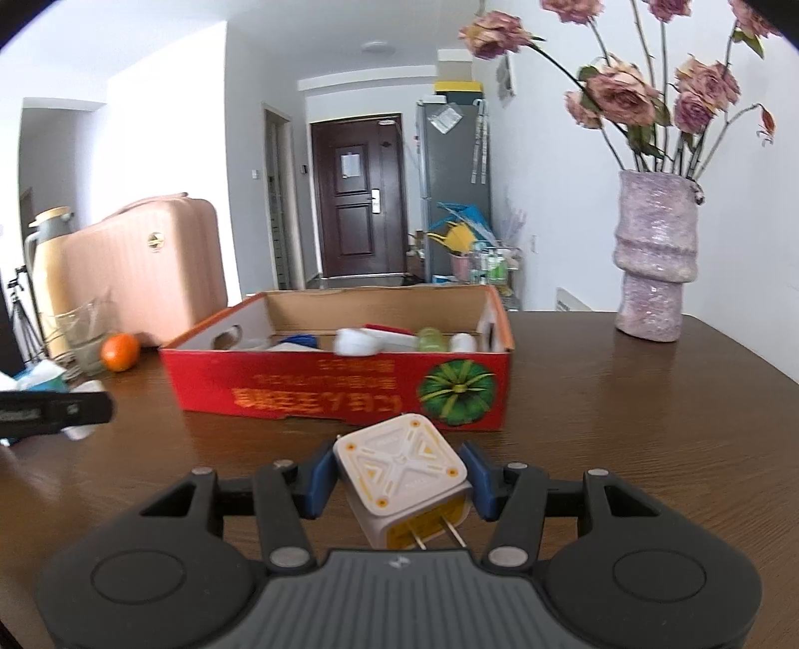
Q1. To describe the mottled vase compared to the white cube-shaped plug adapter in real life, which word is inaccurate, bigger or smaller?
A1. smaller

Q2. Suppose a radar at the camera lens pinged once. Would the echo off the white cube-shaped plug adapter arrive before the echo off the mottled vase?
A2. yes

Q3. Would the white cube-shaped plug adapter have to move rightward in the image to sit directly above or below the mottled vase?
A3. yes

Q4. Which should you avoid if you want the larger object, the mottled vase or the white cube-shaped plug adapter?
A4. the white cube-shaped plug adapter

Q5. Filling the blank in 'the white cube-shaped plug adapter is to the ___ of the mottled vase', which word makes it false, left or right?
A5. right

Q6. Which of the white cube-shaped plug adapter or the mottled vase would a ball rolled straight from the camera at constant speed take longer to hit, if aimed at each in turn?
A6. the mottled vase

